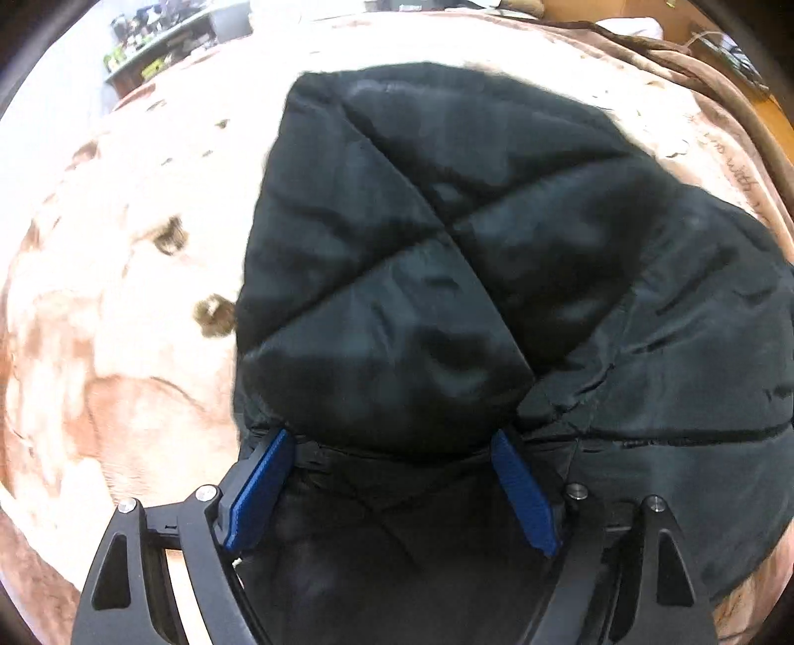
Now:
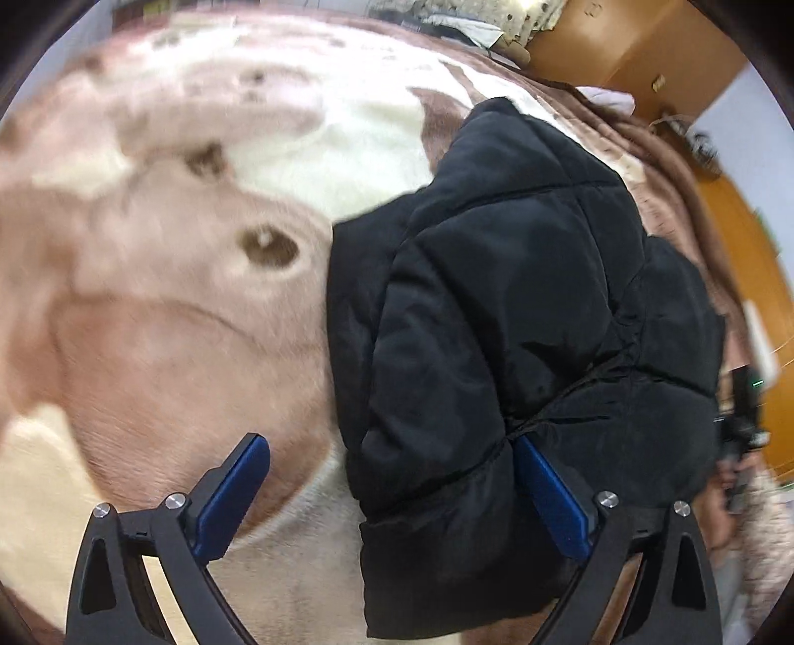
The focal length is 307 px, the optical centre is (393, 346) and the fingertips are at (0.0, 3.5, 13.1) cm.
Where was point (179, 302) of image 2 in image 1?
[158, 379]
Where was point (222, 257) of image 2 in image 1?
[183, 332]
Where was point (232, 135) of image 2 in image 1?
[187, 206]
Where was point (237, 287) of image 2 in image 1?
[194, 360]
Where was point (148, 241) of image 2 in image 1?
[136, 325]
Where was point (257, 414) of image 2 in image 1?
[210, 470]
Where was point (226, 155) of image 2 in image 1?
[183, 228]
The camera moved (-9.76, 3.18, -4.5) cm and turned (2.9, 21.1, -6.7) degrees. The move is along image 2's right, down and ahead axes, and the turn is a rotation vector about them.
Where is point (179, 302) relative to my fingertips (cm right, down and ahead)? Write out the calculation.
In image 1: (158, 379)
Lens distortion: too large to triangulate
Depth: about 14.2 cm
Right of the camera: about -12.2 cm
Down from the camera: about -2.5 cm
From the fingertips = (right, down, depth) - fingertips = (-12.2, -2.5, 14.2) - (0.0, 3.5, 13.1) = (-12.2, -6.0, 1.1) cm
If I closed now, would that point be between the fingertips? no
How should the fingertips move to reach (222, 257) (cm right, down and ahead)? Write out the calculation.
In image 1: (183, 332)
Lens distortion: too large to triangulate
Depth: about 16.0 cm
Right of the camera: about -10.4 cm
Down from the camera: about -5.4 cm
From the fingertips = (right, down, depth) - fingertips = (-10.4, -5.4, 16.0) - (0.0, 3.5, 13.1) = (-10.4, -8.9, 2.9) cm
If I closed now, would that point be between the fingertips? no
